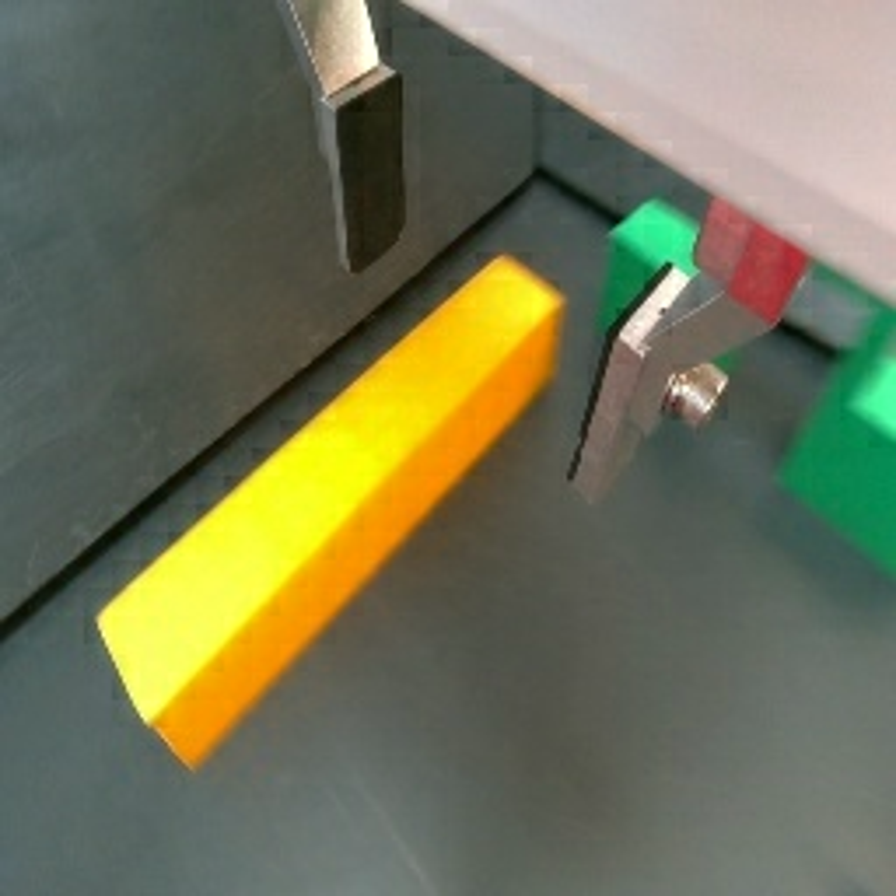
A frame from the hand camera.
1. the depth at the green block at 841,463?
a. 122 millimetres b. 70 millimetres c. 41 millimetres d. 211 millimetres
d
